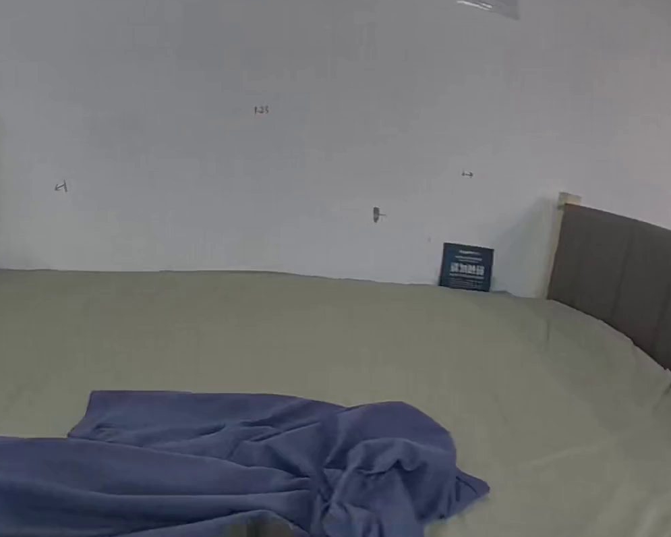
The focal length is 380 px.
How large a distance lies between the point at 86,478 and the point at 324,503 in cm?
21.8

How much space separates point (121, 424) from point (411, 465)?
301mm

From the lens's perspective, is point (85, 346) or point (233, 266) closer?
point (85, 346)

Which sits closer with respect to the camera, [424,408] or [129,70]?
[424,408]

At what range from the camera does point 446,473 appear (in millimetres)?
294

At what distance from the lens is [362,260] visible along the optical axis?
1.152 meters

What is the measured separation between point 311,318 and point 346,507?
0.488 m

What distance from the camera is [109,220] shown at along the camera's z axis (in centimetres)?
104.3

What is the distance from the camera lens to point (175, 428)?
1.141 feet

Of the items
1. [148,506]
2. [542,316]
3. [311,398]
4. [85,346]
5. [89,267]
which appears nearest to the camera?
[148,506]

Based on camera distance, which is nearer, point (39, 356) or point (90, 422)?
point (90, 422)

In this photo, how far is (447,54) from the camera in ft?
3.392

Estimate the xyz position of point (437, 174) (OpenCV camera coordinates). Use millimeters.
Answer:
(303, -283, 1114)

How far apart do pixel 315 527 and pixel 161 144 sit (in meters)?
1.072

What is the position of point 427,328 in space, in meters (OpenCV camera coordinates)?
(0.182, 0.110, 0.736)

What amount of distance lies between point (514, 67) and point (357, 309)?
932mm

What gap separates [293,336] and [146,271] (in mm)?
613

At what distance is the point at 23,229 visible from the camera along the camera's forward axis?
39.63 inches

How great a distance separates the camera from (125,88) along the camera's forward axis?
96.1 cm

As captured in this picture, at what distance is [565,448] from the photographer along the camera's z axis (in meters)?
0.396

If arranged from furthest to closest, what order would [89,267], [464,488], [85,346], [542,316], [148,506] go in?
[89,267], [542,316], [85,346], [464,488], [148,506]

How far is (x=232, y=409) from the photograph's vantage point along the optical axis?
1.296 feet

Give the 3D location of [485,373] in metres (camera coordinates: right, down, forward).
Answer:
(0.242, 0.153, 0.566)
